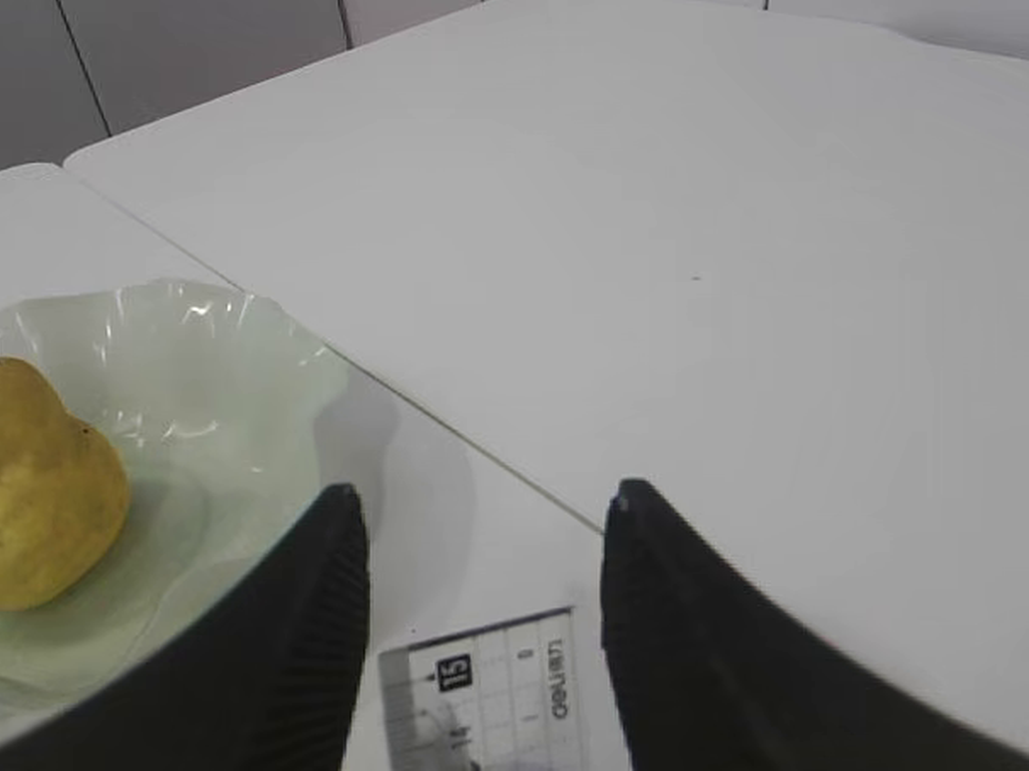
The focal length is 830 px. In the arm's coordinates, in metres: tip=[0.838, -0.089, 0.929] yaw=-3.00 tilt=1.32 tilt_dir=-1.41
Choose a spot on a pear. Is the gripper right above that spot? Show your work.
Pear: pixel (26, 493)
Going straight down, the gripper lands: below the picture
Error right in the picture ≈ -0.163 m
Error up in the picture ≈ 0.117 m
Picture right, in the arm's axes = (cos(yaw), sin(yaw)) = (cos(-3.00), sin(-3.00)) = (-0.990, -0.141)
Picture up, in the arm's axes = (-sin(yaw), cos(yaw)) = (0.141, -0.990)
Move = error right · picture right + error up · picture up = -0.163 · (-0.990, -0.141) + 0.117 · (0.141, -0.990) = (0.178, -0.093) m
New position = tip + move = (0.838, -0.089) + (0.178, -0.093) = (1.016, -0.182) m
Distance to move = √(0.178² + (-0.093)²) = 0.201 m
Lined up (within 0.02 m)? 0.201 ≥ 0.02, so no
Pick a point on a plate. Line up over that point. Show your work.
Plate: pixel (230, 381)
Going straight down, the gripper lands: below the picture
Error right in the picture ≈ -0.120 m
Error up in the picture ≈ 0.205 m
Picture right, in the arm's axes = (cos(yaw), sin(yaw)) = (cos(-3.00), sin(-3.00)) = (-0.990, -0.141)
Picture up, in the arm's axes = (-sin(yaw), cos(yaw)) = (0.141, -0.990)
Move = error right · picture right + error up · picture up = -0.120 · (-0.990, -0.141) + 0.205 · (0.141, -0.990) = (0.148, -0.186) m
New position = tip + move = (0.838, -0.089) + (0.148, -0.186) = (0.986, -0.275) m
Distance to move = √(0.148² + (-0.186)²) = 0.238 m
Lined up to begin with (within 0.02 m)? 0.238 ≥ 0.02, so no
